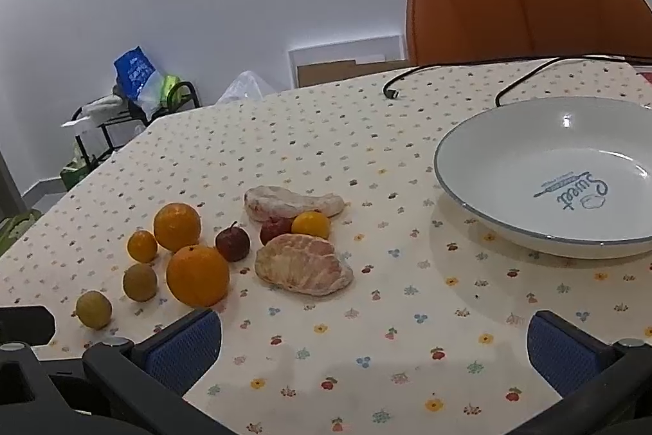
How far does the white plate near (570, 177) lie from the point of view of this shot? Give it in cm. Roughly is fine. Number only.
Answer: 34
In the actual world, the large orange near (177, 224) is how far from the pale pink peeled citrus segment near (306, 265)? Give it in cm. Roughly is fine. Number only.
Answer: 12
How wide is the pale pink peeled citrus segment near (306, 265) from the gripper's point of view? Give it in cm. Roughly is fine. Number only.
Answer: 4
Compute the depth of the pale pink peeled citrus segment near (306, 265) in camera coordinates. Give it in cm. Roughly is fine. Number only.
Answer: 30
